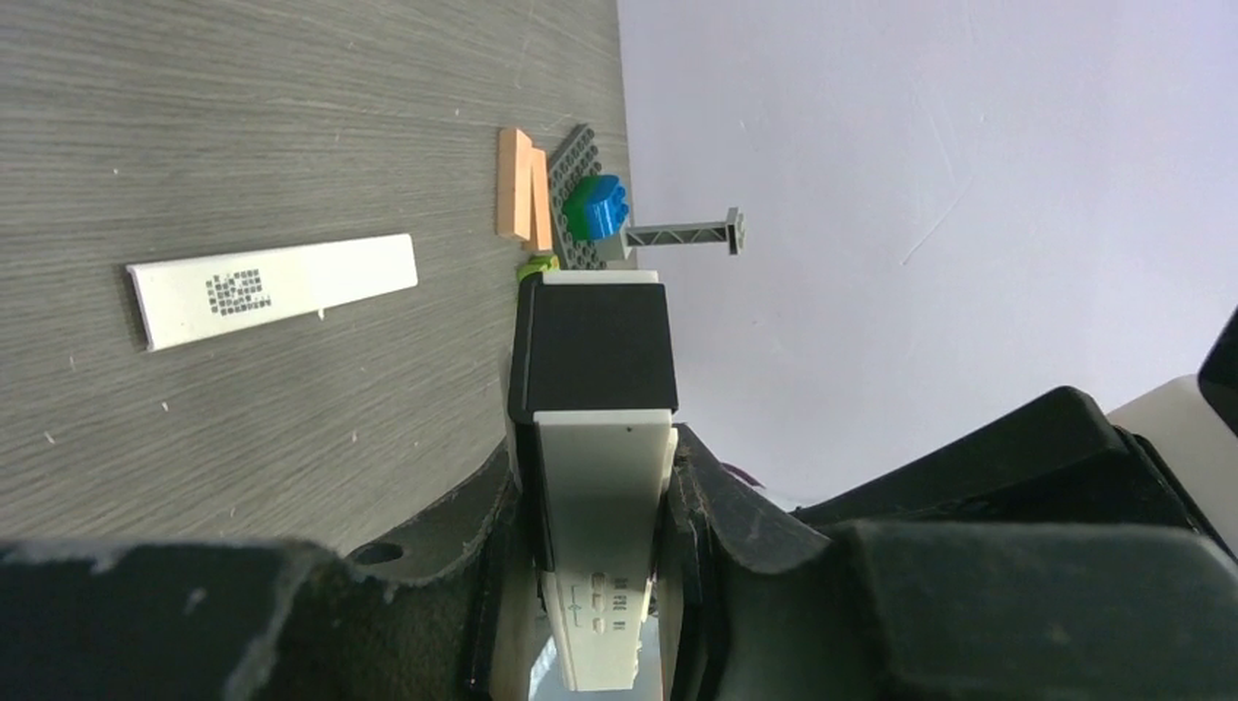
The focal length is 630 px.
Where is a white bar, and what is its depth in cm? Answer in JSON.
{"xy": [212, 295], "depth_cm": 22.8}
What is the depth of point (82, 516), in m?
0.19
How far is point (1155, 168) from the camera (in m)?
0.63
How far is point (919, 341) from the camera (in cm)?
73.1
